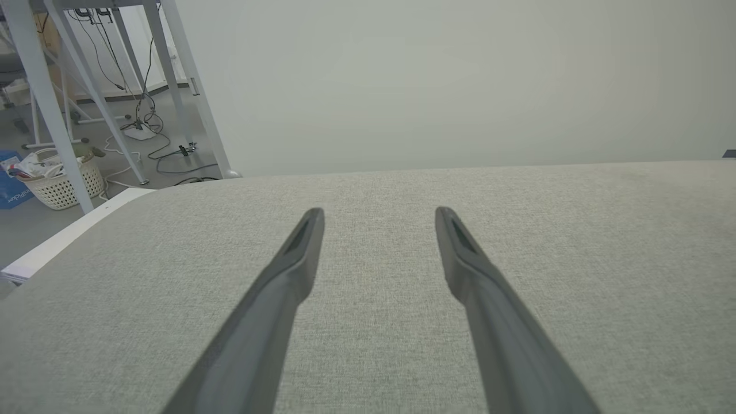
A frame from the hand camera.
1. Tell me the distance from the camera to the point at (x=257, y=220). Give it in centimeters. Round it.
30
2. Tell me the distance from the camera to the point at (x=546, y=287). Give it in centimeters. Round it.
21
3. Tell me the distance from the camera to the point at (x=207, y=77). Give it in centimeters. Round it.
56
